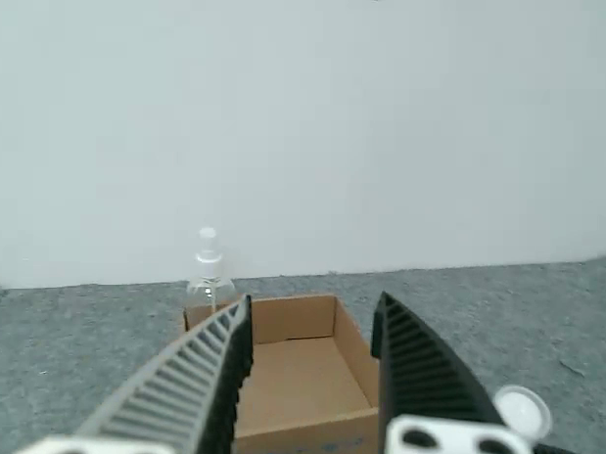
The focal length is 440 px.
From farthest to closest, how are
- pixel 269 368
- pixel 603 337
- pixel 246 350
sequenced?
pixel 603 337 > pixel 269 368 > pixel 246 350

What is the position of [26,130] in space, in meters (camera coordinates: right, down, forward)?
(-0.273, -0.095, 0.436)

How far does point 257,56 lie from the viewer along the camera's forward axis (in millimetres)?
465

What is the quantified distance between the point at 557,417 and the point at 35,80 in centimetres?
57.8

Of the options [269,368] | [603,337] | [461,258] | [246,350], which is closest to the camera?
[246,350]

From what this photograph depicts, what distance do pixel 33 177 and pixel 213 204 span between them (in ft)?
0.611

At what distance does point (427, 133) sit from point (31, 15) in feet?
1.429

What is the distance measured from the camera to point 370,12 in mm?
477

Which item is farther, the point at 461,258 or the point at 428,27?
the point at 461,258

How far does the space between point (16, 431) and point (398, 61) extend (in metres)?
0.505

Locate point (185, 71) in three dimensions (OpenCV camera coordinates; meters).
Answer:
(-0.120, -0.159, 0.453)

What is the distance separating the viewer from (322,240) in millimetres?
577

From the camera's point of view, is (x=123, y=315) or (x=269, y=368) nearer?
(x=269, y=368)

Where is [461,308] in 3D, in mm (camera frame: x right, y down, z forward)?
(198, 102, 553)

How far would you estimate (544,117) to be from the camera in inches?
23.08

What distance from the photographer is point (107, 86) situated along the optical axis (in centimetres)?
44.0

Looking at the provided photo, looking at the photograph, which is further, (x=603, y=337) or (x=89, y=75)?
(x=603, y=337)

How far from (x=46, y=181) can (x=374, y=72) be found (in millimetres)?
374

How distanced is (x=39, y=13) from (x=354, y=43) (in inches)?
12.14

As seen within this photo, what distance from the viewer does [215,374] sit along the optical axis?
3.67 inches

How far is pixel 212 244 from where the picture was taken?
35.1 centimetres

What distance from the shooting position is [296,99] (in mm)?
494

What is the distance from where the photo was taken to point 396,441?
72mm
